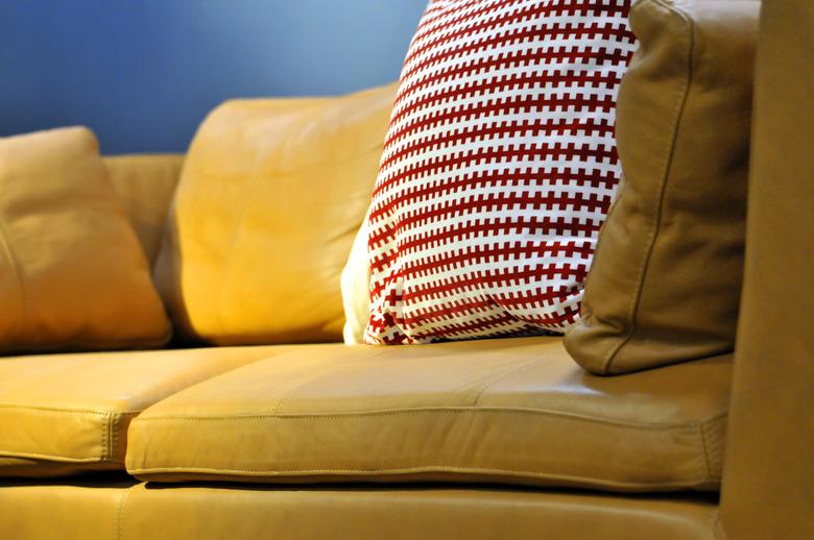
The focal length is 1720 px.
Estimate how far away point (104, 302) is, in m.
2.824
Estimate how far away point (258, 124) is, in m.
2.980
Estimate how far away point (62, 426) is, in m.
2.279
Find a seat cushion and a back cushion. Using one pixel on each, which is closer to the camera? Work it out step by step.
Seat cushion: pixel (439, 421), depth ≈ 200.7 cm
Back cushion: pixel (270, 218), depth ≈ 282.4 cm
Compare the depths: 200.7 < 282.4
Closer: seat cushion
